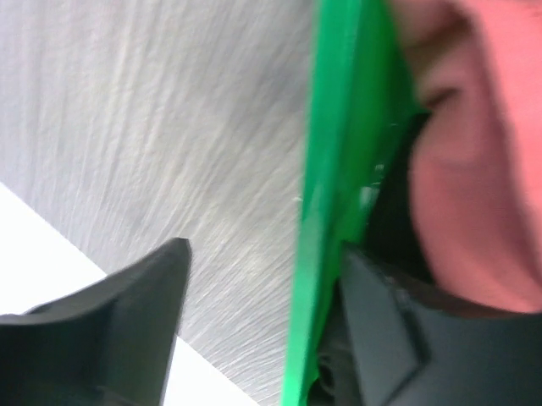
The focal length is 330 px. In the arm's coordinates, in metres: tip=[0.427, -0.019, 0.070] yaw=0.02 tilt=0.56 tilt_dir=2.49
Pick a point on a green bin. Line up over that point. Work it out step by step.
Green bin: at (341, 110)
Spot straight below the gripper: (306, 192)
Offset right in the picture ≈ 0.027 m
Offset up in the picture ≈ 0.064 m
Picture right, in the arm's axes = (cos(yaw), sin(yaw)) = (cos(0.02), sin(0.02)) = (1.000, 0.020)
Picture up, in the arm's axes = (-sin(yaw), cos(yaw)) = (-0.020, 1.000)
Move = offset right × picture right + offset up × picture up = 0.027 × (1.000, 0.020) + 0.064 × (-0.020, 1.000) = (0.026, 0.065) m
Goal = tip + move = (0.427, -0.019) + (0.026, 0.065) = (0.453, 0.046) m
Distance to move = √(0.026² + 0.065²) = 0.070 m
Lined up to begin with (within 0.02 m)? 0.070 ≥ 0.02, so no
